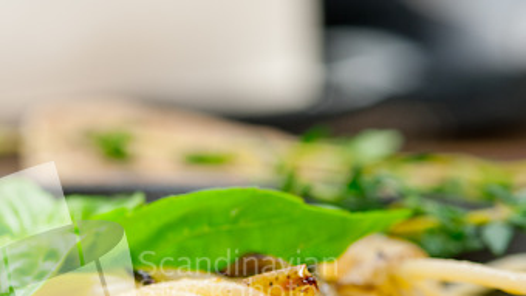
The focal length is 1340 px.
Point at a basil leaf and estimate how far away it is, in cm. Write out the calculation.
Location: (242, 228)
Edge pixels: (109, 219), (409, 213)
Size in pixels = sqrt((409 - 109)^2 + (219 - 213)^2) = 300 px
Physical size ≈ 6.2 cm
Distance from the camera = focal length * physical size / size in pixels = 1340 * 6.2 / 300 = 27.7 cm
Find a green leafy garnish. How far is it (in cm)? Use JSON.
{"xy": [144, 228], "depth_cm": 27.6}
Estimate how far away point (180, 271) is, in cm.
28.2
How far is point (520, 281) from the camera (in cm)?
27.9
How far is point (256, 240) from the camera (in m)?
0.277
